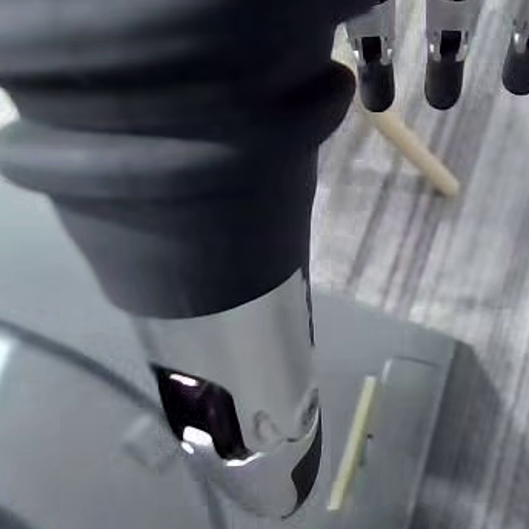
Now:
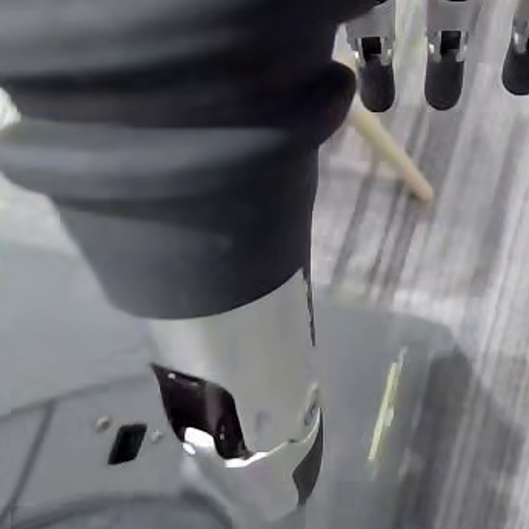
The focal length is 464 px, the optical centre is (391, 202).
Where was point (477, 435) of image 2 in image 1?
[507, 498]
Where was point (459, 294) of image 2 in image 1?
[487, 306]
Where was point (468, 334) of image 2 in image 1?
[498, 353]
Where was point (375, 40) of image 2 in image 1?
on the gripper
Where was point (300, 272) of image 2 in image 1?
on the gripper
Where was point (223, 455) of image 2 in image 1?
on the gripper
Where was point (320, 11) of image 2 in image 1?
on the gripper
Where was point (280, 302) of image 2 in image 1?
on the gripper
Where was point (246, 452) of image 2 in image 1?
on the gripper
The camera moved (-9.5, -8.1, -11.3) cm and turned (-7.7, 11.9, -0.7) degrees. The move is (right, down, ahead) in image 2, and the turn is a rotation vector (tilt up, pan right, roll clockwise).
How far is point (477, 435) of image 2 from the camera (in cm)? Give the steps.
Same point in image 1: (507, 498)
Lens distortion: small
Corrected for the turn = (507, 498) rotated by (7.7, -11.9, 0.7) degrees = (401, 411)
Shift in x = 401 − 477 = -76 px
Pixels from centre = 401 − 391 = 10 px
Depth = (focal length × move right − pixels from centre × move ahead) ÷ shift = (464 × (-9.5) − 10 × (-11.3)) ÷ (-76) = (-4408 − (-113)) ÷ (-76) = -4295 ÷ (-76) = 56.5 cm
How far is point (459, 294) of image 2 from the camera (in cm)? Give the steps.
Same point in image 1: (487, 306)
Lens distortion: small
Corrected for the turn = (487, 306) rotated by (7.7, -11.9, 0.7) degrees = (387, 241)
Shift in x = 387 − 459 = -72 px
Pixels from centre = 387 − 391 = -4 px
Depth = (focal length × move right − pixels from centre × move ahead) ÷ shift = (464 × (-9.5) − (-4) × (-11.3)) ÷ (-72) = (-4408 − 45.2) ÷ (-72) = -4453.2 ÷ (-72) = 61.8 cm
